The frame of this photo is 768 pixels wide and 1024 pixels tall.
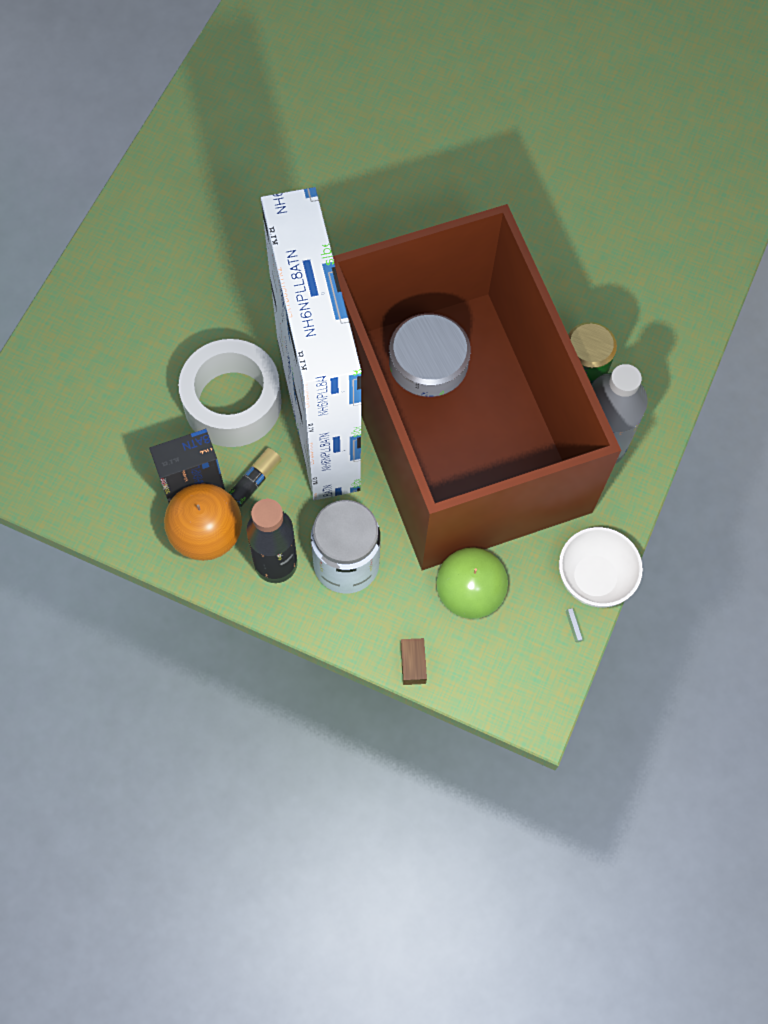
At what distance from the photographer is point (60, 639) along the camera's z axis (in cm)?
226.9

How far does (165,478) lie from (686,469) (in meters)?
1.298

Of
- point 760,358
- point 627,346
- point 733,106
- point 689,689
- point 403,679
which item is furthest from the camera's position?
point 760,358

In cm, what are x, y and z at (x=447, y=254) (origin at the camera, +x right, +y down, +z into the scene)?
(6.8, -27.8, 142.5)

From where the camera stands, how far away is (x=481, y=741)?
2220 millimetres

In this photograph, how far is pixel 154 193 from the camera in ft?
5.206

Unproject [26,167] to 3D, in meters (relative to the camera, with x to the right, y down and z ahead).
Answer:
(-0.707, -0.681, 2.614)

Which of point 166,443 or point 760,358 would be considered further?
point 760,358

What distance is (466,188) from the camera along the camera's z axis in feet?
5.241

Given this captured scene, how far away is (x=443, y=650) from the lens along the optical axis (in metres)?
1.390

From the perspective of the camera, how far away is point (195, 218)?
1.575 meters

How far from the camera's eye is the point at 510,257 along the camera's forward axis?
55.57 inches

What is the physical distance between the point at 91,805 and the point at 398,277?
1153 millimetres

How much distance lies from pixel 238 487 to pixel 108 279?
316mm

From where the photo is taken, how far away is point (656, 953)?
6.898 feet

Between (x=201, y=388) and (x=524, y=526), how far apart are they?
395 millimetres

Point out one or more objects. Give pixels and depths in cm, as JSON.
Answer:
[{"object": "bowl", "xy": [600, 567], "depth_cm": 142.2}, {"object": "can", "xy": [429, 355], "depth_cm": 137.8}]

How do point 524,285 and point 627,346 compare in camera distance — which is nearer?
point 524,285
